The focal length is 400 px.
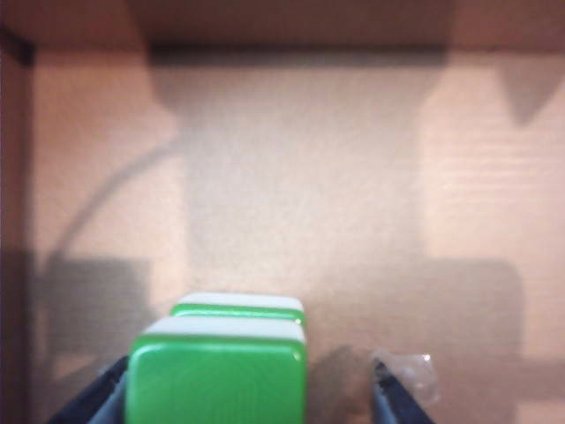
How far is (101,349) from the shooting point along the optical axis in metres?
0.111

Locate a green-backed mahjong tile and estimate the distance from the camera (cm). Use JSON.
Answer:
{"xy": [216, 375], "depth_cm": 6.9}

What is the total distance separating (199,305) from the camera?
0.302ft

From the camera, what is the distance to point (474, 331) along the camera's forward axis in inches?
4.44

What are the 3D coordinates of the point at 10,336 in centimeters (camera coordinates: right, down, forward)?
(-7.4, 3.3, 10.6)

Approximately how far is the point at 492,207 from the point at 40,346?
131 millimetres

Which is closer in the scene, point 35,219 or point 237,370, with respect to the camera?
point 237,370

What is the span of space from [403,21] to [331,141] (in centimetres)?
3.5

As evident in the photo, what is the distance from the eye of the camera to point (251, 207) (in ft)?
0.366

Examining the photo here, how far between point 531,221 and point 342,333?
6.2 cm

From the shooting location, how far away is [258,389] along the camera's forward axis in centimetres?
6.9

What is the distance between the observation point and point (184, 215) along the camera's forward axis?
11.1 centimetres

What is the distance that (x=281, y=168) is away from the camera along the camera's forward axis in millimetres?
112

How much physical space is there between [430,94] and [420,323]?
0.064m

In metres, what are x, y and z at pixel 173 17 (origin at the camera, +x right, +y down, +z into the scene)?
(-0.029, -0.048, 0.099)

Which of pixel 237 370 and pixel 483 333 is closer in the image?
pixel 237 370

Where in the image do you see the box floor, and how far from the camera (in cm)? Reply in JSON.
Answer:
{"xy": [309, 195], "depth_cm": 11.2}

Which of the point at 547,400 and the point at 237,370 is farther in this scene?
the point at 547,400

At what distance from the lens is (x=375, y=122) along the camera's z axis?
0.368 feet
